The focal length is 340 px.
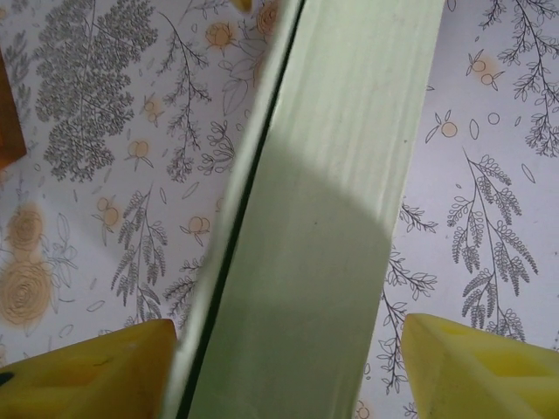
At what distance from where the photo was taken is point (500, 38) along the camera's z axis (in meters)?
0.19

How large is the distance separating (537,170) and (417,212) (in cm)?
6.1

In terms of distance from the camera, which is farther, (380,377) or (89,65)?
(89,65)

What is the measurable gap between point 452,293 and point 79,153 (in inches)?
9.76

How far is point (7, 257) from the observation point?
22.9cm

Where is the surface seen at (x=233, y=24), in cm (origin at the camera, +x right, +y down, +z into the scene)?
(-3.3, -12.4, 22.7)

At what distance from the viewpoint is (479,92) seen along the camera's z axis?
18.2 centimetres

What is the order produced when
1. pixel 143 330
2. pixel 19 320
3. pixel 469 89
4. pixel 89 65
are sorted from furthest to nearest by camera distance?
pixel 89 65 > pixel 19 320 > pixel 469 89 > pixel 143 330

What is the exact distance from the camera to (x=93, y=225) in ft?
0.72

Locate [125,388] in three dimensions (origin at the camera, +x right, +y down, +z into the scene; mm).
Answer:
(-31, 35, 67)

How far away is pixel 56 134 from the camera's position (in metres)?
0.24

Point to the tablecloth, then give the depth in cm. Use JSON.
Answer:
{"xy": [489, 175], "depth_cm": 17.3}

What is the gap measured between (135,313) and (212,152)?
10.7cm

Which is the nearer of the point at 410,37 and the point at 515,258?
the point at 410,37

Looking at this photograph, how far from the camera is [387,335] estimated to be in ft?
0.55

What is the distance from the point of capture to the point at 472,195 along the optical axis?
0.17m

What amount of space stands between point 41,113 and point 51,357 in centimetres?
24.3

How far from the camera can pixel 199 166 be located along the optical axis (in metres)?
0.21
